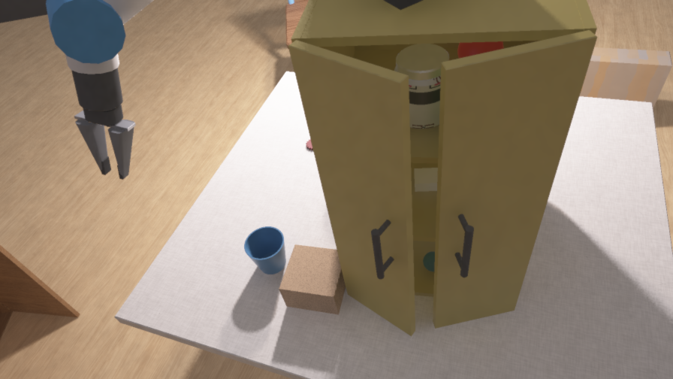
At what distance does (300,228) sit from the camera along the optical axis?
41.26 inches

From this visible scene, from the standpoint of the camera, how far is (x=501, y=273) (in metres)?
0.737

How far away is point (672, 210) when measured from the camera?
164.6 centimetres

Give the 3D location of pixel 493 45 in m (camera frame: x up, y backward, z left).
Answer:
(0.216, -0.684, -0.235)

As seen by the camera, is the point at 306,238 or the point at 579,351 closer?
the point at 579,351

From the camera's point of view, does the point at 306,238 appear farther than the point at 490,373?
Yes

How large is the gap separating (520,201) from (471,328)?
0.329 meters

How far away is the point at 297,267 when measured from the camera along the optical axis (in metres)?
0.895

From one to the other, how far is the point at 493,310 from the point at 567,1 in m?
0.540

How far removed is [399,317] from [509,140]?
0.416 m

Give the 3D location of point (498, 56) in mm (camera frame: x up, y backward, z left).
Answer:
(129, -441, -156)

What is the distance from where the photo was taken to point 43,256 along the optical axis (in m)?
1.923

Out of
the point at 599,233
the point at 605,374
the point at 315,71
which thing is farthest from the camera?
the point at 599,233

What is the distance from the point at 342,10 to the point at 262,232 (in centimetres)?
54.9

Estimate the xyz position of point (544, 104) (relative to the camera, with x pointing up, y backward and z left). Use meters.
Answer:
(0.091, -0.493, -0.225)

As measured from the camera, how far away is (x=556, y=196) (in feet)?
3.310

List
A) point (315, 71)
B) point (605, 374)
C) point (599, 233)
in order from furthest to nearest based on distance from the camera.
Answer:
1. point (599, 233)
2. point (605, 374)
3. point (315, 71)

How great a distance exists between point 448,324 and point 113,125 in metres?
0.683

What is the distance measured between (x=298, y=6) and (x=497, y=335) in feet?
5.875

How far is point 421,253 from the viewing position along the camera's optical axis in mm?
945

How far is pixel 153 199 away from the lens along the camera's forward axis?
2.062m

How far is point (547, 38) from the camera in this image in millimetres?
466

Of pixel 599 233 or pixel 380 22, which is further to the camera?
pixel 599 233
